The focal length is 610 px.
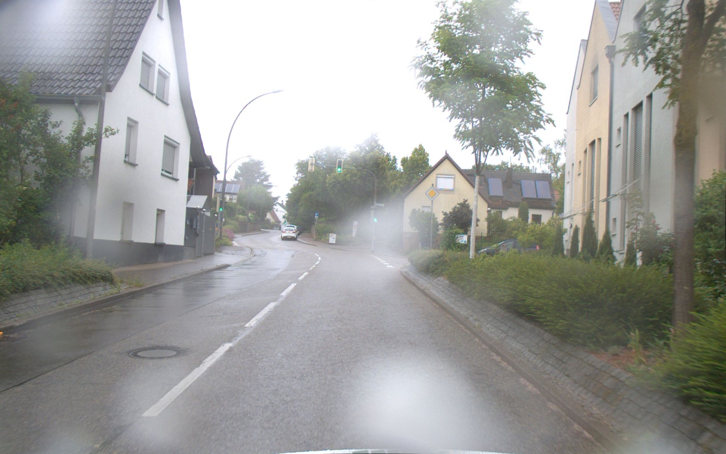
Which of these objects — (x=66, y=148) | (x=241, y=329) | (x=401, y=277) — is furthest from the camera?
(x=401, y=277)

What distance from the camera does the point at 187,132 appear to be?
22492 mm

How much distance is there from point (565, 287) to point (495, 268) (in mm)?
3180

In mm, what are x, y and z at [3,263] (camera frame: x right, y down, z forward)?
(-5755, 601, 9605)

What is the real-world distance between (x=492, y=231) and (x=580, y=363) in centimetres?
3929

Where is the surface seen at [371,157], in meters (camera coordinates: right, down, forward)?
(0.25, -6.72, 65.35)

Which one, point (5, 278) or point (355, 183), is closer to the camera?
point (5, 278)

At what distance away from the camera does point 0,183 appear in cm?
1322

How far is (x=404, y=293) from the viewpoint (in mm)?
14267

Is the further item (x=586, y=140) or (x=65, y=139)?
(x=586, y=140)

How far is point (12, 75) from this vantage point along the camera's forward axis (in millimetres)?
16531

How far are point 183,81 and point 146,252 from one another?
6.11 m

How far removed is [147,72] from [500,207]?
38.2 metres

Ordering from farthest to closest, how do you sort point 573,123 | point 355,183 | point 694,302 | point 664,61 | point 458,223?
point 355,183, point 458,223, point 573,123, point 664,61, point 694,302

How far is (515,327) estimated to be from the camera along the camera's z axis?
26.8 feet

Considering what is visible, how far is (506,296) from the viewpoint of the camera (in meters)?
8.39

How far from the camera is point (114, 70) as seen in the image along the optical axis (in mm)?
16470

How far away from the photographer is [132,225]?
60.3 feet

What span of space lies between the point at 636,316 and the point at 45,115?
14509 millimetres

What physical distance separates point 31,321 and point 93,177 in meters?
7.31

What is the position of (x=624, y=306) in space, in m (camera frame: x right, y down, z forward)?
(2.69, 0.83, 6.44)

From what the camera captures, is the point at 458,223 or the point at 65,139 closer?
the point at 65,139

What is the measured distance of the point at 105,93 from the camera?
15.8 meters
